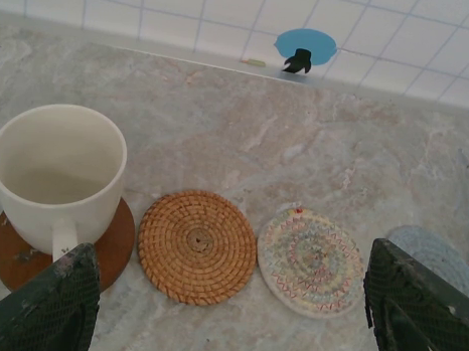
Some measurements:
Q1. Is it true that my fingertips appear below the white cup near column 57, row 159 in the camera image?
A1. yes

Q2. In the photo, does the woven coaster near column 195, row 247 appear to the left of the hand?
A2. yes

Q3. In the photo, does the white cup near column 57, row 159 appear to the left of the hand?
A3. yes

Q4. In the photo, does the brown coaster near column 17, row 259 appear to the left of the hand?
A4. yes

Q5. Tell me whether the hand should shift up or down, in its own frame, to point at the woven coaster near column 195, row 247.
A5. down

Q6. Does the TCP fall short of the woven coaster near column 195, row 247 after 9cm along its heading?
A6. yes

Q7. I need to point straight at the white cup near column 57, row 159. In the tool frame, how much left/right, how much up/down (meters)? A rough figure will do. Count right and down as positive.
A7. [-0.13, 0.08]

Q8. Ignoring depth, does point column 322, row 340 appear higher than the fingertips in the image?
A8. no

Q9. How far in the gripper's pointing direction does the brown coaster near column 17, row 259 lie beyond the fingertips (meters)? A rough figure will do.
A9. 0.15

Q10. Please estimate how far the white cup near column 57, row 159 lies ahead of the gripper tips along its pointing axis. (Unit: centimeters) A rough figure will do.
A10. 18

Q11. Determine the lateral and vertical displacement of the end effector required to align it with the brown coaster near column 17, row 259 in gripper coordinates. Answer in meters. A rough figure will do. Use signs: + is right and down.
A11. [-0.16, 0.15]

